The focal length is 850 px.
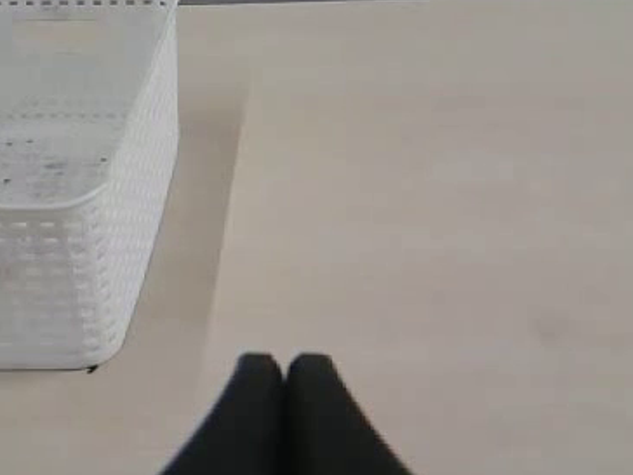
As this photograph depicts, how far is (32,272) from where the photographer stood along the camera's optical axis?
31.7 cm

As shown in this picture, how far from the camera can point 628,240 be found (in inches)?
16.66

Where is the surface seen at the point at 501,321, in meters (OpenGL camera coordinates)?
(0.080, -0.036, -0.381)

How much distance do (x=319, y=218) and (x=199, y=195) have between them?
67mm

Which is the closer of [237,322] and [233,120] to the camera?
[237,322]

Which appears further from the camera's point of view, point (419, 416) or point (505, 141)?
point (505, 141)

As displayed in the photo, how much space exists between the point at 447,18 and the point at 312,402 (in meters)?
0.565

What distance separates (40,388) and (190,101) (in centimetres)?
24.2

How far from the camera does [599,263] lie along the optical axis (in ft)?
1.347

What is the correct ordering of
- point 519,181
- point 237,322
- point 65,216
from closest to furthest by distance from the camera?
point 65,216
point 237,322
point 519,181

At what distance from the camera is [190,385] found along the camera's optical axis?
350mm

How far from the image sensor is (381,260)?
412mm

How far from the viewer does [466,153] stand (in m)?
0.485

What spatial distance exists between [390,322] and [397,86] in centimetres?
21.7

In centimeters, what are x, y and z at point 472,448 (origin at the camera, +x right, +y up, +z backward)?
(5.7, -7.8, -32.8)

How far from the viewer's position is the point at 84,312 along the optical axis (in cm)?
33.4

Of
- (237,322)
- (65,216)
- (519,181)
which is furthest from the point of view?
(519,181)

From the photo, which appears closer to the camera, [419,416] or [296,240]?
[419,416]

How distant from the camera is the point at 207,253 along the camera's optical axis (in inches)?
16.42

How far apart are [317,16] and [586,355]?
0.362 meters

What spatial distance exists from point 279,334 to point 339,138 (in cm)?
16.4

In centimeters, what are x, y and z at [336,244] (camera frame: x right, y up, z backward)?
(1.0, -0.3, -42.2)

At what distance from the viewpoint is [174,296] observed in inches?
15.45
